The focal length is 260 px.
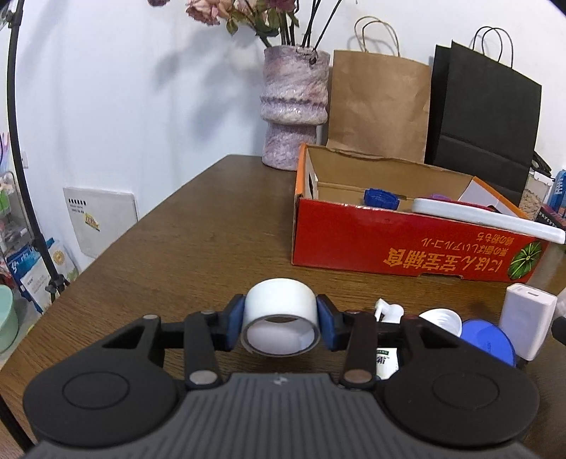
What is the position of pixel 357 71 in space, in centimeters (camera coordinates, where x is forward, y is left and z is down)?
(43.6, -15.2, -32.6)

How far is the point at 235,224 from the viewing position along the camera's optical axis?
0.310 metres

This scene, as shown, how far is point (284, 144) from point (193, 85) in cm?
30.5

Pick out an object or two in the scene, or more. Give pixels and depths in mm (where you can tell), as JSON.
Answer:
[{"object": "blue lid", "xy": [490, 339], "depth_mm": 150}, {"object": "red cardboard box", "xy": [389, 244], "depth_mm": 224}, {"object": "tabletop", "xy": [198, 230], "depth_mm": 294}, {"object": "white spray bottle", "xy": [387, 313], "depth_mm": 174}, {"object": "white rectangular case", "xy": [527, 321]}, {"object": "blue cap", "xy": [380, 198], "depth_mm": 365}]

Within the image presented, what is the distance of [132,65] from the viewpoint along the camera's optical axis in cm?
53.3

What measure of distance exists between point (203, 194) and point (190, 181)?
0.065 meters

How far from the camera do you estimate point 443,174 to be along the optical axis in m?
0.397

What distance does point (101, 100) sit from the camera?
596mm

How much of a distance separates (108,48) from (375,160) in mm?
805

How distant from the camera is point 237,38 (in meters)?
0.475

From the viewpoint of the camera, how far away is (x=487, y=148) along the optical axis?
38.6 centimetres

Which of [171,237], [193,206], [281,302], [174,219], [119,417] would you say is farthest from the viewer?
[193,206]

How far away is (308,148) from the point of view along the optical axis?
1.328 feet

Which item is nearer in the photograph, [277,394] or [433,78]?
[277,394]

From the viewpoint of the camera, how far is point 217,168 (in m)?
0.487

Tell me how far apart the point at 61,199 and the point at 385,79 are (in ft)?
4.008

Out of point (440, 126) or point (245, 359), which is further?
point (440, 126)

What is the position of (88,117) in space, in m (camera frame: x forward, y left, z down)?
(0.630, 0.635, -0.387)
